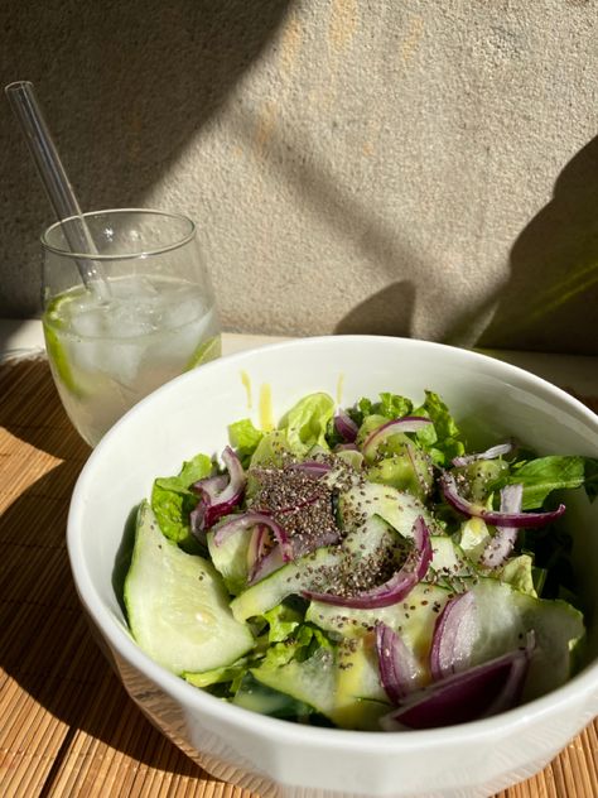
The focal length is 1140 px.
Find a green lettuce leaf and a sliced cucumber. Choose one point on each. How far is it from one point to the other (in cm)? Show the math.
Green lettuce leaf: at (178, 498), depth ≈ 45.6 cm
Sliced cucumber: at (179, 605), depth ≈ 40.9 cm
Offset across the image ≈ 3.5 cm
Depth offset = 45.6 − 40.9 = 4.7 cm
Straight-line distance = √(offset across the image² + depth offset²) = √(3.5² + 4.7²) = 5.9 cm
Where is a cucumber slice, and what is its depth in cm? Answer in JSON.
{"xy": [314, 568], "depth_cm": 41.1}
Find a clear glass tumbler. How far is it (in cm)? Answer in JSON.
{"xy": [123, 309], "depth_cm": 51.6}
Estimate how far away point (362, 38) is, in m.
0.590
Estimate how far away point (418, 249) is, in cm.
66.5
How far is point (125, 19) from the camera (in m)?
0.596
